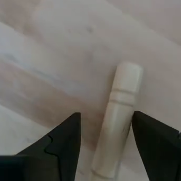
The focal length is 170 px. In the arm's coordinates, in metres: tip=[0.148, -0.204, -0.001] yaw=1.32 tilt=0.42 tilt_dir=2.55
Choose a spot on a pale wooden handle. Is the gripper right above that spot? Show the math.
Pale wooden handle: pixel (120, 115)
Going straight down, the gripper lands at: (105, 117)
Offset right in the picture ≈ 0.007 m
Offset up in the picture ≈ 0.003 m
Picture right, in the arm's axes = (cos(yaw), sin(yaw)) = (cos(1.32), sin(1.32)) = (0.248, 0.969)
Picture up, in the arm's axes = (-sin(yaw), cos(yaw)) = (-0.969, 0.248)
Move = offset right × picture right + offset up × picture up = 0.007 × (0.248, 0.969) + 0.003 × (-0.969, 0.248) = (-0.001, 0.008) m
Goal = tip + move = (0.148, -0.204) + (-0.001, 0.008) = (0.147, -0.196) m
Distance to move = √((-0.001)² + 0.008²) = 0.008 m
Lined up (within 0.02 m)? 0.008 < 0.02, so yes
